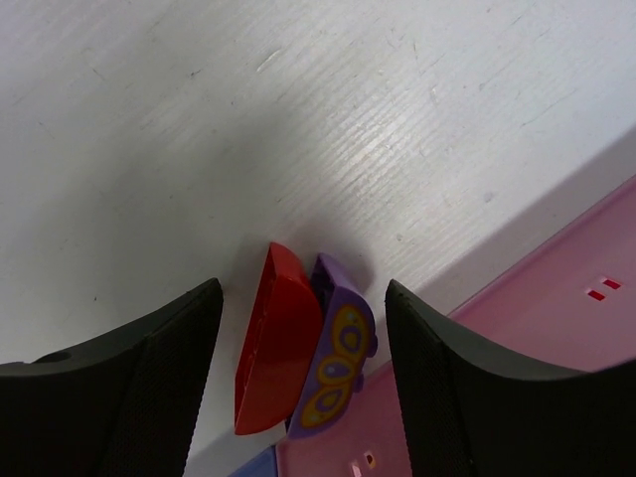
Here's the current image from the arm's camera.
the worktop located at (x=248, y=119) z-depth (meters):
0.134
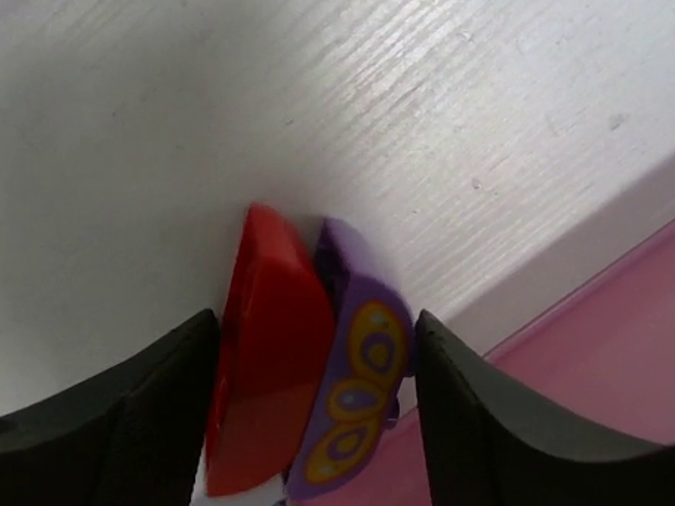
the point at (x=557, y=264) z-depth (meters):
0.167
